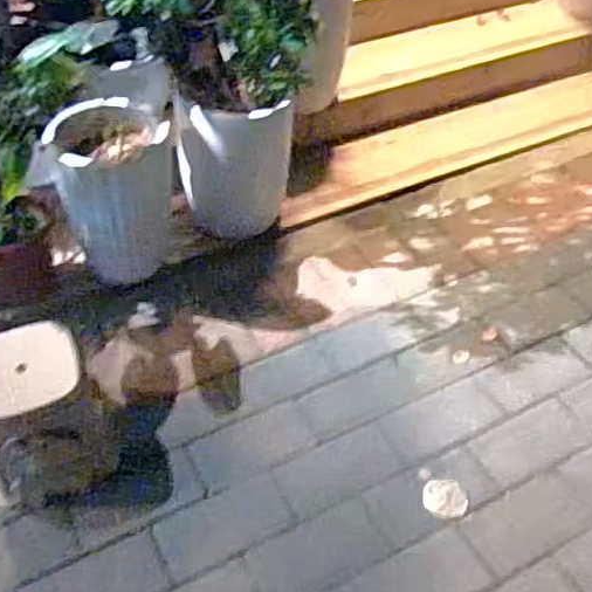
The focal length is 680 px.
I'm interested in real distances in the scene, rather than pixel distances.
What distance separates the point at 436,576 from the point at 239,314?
32.57 inches

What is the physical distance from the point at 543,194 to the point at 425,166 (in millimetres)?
444

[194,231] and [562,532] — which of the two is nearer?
[562,532]

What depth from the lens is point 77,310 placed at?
6.449ft

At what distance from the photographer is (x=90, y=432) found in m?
1.60

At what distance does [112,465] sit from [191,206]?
0.82 m

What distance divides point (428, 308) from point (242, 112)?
767 millimetres

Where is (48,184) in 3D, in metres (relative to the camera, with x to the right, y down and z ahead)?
(-0.668, -0.302, 1.803)

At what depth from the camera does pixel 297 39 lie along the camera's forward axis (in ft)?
5.83

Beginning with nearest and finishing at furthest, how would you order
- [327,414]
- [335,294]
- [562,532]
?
[562,532] < [327,414] < [335,294]

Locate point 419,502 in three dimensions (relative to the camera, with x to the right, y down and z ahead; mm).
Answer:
(278, 467, 1587)

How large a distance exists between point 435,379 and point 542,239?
727mm

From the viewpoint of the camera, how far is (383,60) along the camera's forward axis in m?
2.54

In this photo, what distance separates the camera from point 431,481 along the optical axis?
64.21 inches

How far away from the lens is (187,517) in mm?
1578

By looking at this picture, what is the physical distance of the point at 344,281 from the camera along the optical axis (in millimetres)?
2066

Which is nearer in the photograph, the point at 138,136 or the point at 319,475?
the point at 319,475

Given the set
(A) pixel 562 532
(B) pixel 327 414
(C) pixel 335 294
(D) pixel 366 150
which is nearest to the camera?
(A) pixel 562 532

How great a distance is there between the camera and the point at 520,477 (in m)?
1.66

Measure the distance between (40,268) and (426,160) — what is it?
1475 mm

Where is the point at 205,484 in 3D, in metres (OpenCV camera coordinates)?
(-0.215, 0.446, 1.619)

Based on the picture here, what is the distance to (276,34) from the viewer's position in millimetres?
1714

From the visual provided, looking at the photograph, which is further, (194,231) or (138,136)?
(194,231)
